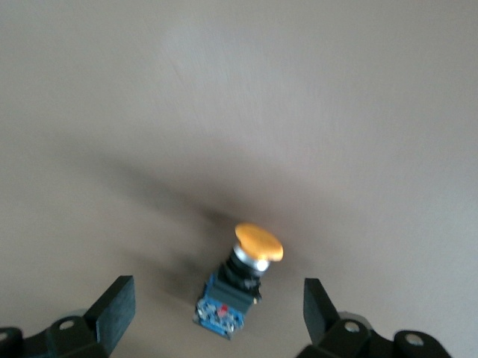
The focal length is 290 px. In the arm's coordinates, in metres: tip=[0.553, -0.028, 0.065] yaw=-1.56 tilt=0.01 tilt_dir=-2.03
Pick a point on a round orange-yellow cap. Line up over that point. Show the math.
Round orange-yellow cap: at (255, 255)
Where the gripper would land: (225, 244)
Gap right in the picture ≈ 0.021 m
Gap up in the picture ≈ 0.000 m
Picture right, in the arm's axes = (cos(yaw), sin(yaw)) = (cos(-1.56), sin(-1.56)) = (0.011, -1.000)
Picture up, in the arm's axes = (-sin(yaw), cos(yaw)) = (1.000, 0.011)
Move = gap right × picture right + gap up × picture up = 0.021 × (0.011, -1.000) + 0.000 × (1.000, 0.011) = (0.000, -0.021) m
Target = tip + move = (0.553, -0.028) + (0.000, -0.021) = (0.553, -0.049) m
Length of the move = √(0.000² + (-0.021)²) = 0.021 m
Lined up already (within 0.02 m)? 0.021 ≥ 0.02, so no
